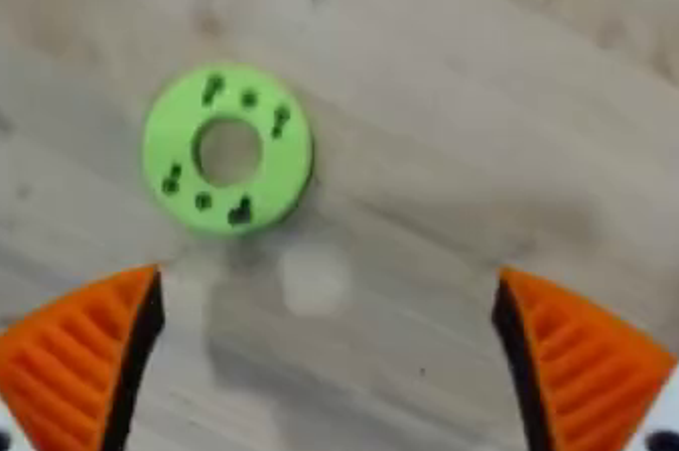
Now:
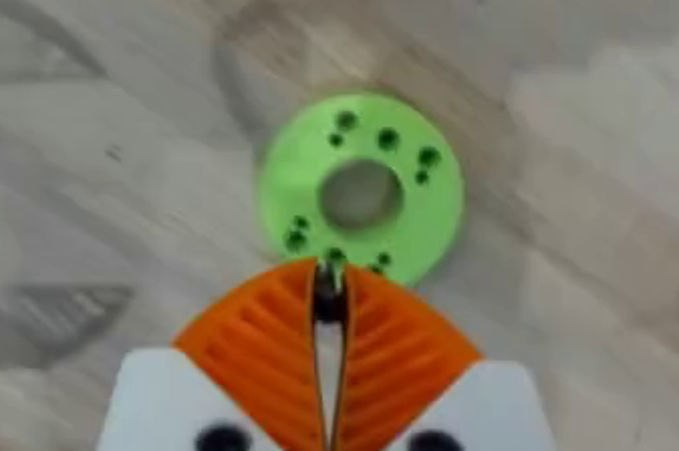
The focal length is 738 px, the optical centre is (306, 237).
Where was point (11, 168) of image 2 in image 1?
out of view
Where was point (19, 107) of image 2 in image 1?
out of view
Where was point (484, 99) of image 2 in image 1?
[321, 102]
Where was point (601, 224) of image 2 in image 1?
[438, 189]
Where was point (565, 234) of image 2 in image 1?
[411, 202]
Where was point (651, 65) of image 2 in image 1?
[443, 57]
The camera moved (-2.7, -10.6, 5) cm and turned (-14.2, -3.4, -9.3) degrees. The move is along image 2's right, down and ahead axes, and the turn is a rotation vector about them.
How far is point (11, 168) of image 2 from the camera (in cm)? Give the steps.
Match in image 1: out of view, so can't triangulate
Depth by eye ≈ 34.4 cm
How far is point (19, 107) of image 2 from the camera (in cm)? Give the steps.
Match in image 1: out of view, so can't triangulate
Depth by eye ≈ 33.4 cm
